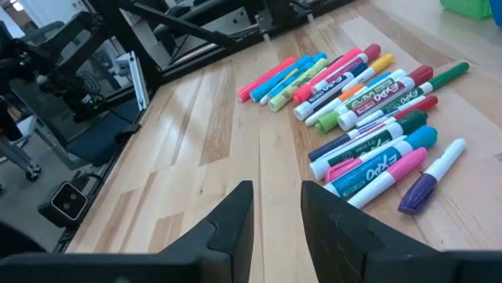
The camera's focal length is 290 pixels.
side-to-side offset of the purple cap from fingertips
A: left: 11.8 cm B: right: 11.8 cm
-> B
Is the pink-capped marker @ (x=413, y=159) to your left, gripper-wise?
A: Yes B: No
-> B
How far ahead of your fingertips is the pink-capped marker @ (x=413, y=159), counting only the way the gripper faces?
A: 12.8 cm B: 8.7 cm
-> A
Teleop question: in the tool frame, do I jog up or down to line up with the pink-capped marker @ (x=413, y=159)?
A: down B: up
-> A
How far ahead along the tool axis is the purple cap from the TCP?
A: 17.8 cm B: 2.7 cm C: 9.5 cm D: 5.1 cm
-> C
